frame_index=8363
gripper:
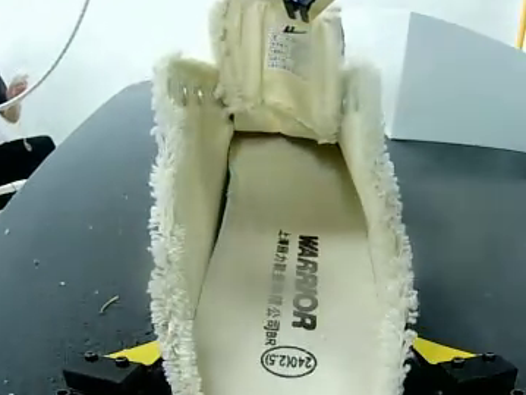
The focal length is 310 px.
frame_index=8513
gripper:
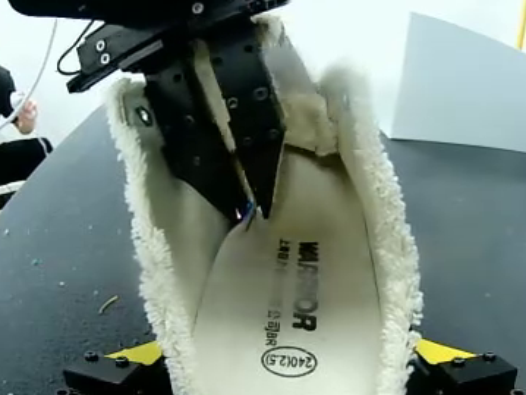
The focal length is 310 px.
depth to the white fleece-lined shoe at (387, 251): 8.3 cm.
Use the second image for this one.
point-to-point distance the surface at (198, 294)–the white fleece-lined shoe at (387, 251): 6.5 cm.
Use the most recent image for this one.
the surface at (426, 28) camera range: 24.0 cm.
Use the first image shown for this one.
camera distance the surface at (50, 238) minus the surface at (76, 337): 5.9 cm.
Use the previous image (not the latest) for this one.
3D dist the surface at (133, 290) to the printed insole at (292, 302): 8.4 cm.
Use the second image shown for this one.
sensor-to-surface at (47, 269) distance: 15.1 cm.
